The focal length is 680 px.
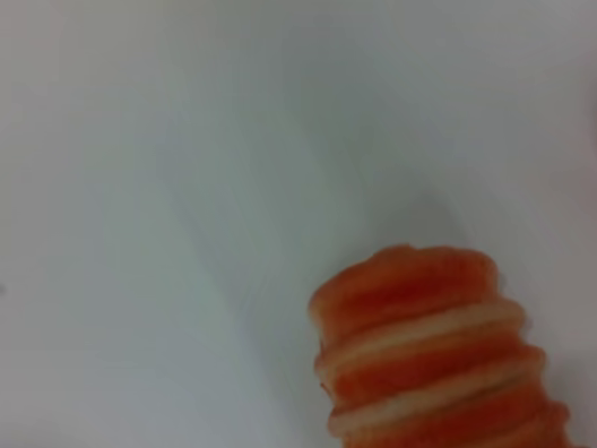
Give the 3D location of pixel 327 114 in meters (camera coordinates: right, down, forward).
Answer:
(0.009, -0.035, 0.219)

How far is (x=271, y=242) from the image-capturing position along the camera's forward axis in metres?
0.207

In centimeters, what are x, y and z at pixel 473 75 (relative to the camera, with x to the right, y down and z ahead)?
(5.6, -4.8, 22.2)

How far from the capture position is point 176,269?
0.205m

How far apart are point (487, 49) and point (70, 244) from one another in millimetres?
146

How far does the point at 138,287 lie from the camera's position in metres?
0.204

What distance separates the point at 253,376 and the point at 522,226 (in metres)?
0.092

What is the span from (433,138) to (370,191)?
0.089 ft

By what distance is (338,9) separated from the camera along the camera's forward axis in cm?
23.1

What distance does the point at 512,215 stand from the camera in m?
0.208

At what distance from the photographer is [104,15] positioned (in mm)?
231

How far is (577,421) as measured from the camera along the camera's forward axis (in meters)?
0.190

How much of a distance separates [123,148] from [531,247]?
0.423ft

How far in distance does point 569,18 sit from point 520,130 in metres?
0.045

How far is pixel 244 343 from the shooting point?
0.650ft

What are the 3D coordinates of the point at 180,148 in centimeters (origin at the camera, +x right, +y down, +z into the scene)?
(-3.7, -2.4, 21.7)

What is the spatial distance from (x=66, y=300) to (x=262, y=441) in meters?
0.071

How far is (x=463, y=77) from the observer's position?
22.2 cm
